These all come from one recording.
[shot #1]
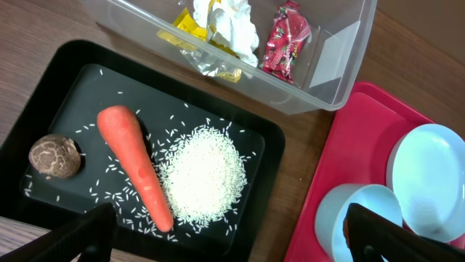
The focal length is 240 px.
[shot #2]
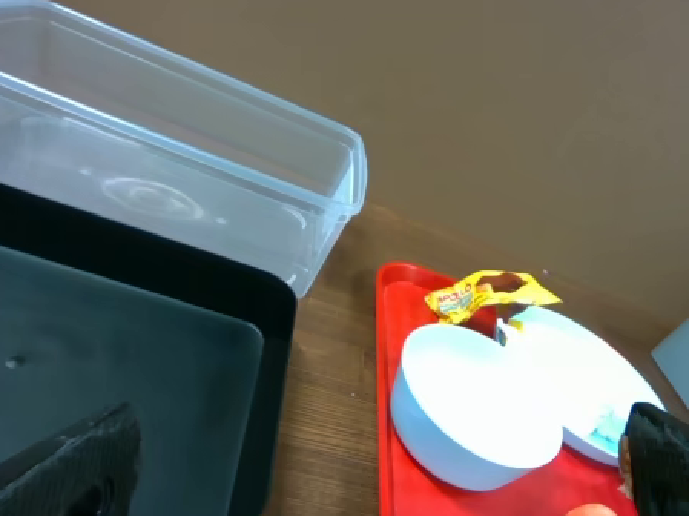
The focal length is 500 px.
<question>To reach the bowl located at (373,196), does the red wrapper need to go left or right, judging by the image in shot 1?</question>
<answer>Right.</answer>
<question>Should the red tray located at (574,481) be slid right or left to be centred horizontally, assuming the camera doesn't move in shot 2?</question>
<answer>Left.</answer>
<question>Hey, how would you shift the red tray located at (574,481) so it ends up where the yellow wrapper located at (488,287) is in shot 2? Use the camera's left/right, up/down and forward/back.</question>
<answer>1.9 inches left, then 5.3 inches up, then 3.0 inches forward.</answer>
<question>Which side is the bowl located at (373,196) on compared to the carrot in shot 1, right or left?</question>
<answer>Right.</answer>
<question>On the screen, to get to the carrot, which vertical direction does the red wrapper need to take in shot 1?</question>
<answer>Down.</answer>
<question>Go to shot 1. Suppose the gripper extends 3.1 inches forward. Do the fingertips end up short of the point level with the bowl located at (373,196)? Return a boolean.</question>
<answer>True</answer>
